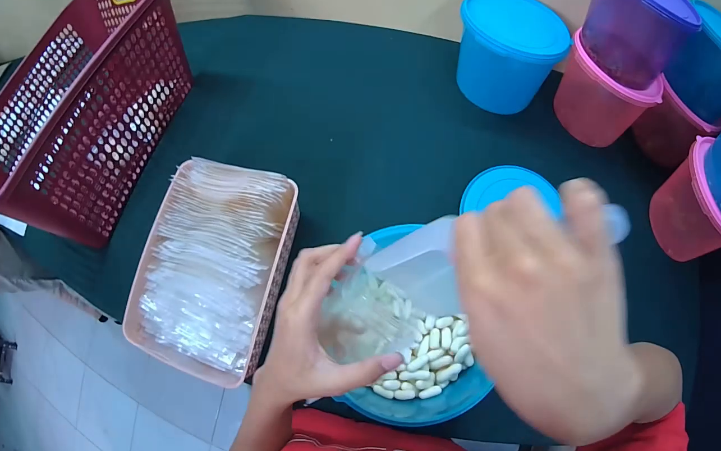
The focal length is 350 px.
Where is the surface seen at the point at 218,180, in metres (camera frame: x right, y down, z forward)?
(-0.215, -0.066, 0.488)

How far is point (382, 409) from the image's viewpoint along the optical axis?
0.381 meters

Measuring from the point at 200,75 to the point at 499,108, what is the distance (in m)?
0.658

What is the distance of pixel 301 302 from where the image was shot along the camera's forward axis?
221 millimetres

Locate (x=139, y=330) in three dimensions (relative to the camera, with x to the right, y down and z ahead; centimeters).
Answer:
(-35.8, 17.2, 45.6)

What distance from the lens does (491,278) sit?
12.1 cm

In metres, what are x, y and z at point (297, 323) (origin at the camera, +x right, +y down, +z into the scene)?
(-0.041, 0.064, 0.217)

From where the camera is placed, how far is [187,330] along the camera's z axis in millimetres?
453

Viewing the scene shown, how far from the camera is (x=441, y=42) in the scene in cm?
72.5

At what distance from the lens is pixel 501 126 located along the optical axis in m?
0.745

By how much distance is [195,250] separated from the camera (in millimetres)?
464

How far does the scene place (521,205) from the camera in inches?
5.13

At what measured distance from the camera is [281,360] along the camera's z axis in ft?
0.744
